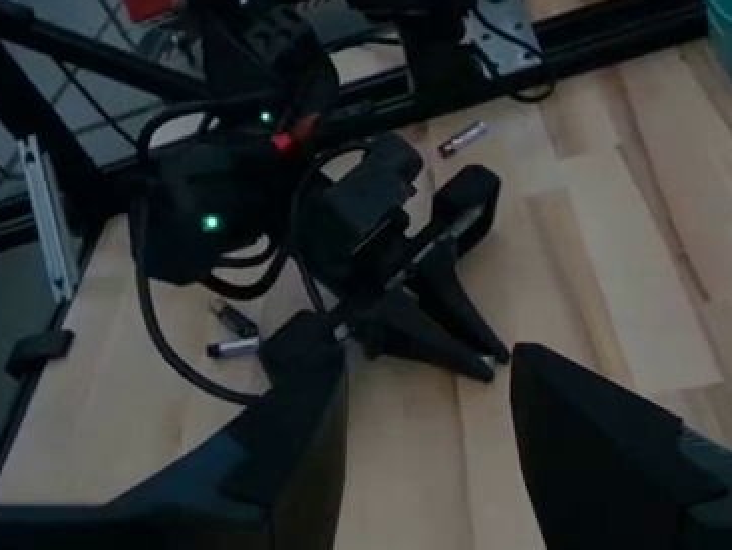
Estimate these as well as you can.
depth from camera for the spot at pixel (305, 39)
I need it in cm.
38.5 centimeters.

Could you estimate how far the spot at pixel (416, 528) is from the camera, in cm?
33.1 centimeters.

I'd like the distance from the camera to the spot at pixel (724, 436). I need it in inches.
12.2 inches.

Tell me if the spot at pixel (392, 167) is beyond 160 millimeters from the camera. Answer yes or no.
Yes.

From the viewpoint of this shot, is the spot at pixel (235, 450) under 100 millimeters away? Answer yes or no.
Yes.

